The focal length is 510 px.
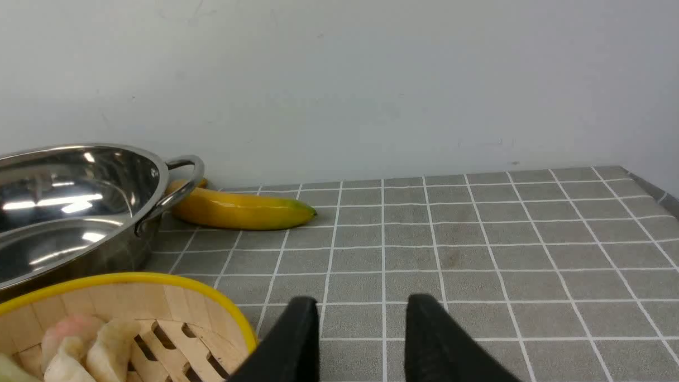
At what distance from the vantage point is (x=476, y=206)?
51.5 centimetres

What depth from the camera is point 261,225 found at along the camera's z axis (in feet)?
1.638

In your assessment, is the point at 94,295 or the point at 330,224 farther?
the point at 330,224

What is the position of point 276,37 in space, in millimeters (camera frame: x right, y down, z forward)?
(-64, -155, 516)

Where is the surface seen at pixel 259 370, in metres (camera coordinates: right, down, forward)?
(-0.013, 0.030, 0.083)

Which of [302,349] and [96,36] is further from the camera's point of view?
[96,36]

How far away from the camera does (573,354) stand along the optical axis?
337 mm

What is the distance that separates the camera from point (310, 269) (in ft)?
1.456

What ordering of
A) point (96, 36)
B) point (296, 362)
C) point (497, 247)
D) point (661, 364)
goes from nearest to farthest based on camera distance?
point (296, 362) → point (661, 364) → point (497, 247) → point (96, 36)

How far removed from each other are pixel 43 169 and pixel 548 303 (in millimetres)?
502

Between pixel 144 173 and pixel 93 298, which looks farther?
pixel 144 173

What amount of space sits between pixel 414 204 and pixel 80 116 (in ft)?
1.252

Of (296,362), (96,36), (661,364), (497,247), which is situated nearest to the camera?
(296,362)

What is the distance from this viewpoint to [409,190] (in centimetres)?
55.7

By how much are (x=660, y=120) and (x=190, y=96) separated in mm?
504

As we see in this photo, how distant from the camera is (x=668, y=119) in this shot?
21.18 inches

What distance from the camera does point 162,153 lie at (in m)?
0.591

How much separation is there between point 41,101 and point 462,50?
17.98 inches

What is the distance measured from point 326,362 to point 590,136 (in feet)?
1.279

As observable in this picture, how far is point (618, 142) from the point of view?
55.5 cm

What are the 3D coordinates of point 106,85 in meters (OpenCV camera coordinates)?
(-0.250, -0.113, 0.550)

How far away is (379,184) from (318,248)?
13.8 cm

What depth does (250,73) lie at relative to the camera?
0.537 m
